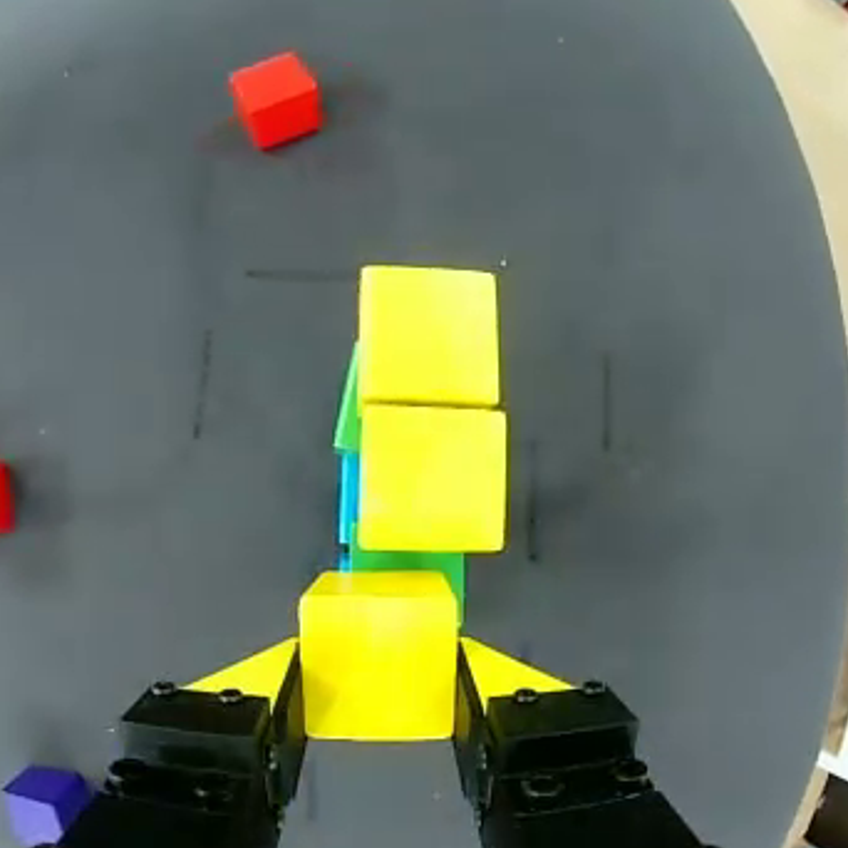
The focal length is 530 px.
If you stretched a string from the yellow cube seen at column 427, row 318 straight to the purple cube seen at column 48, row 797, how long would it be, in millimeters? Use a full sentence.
Measured in 3D, the distance from the yellow cube seen at column 427, row 318 to the purple cube seen at column 48, row 797 is 233 mm.
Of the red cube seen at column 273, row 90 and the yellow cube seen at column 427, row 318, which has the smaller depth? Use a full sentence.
Of the two, the red cube seen at column 273, row 90 and the yellow cube seen at column 427, row 318, the one nearest the camera is the yellow cube.
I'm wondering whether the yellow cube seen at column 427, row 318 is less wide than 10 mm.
no
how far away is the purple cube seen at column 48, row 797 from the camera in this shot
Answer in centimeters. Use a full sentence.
From the viewpoint of this photo, the purple cube seen at column 48, row 797 is 14.8 cm away.
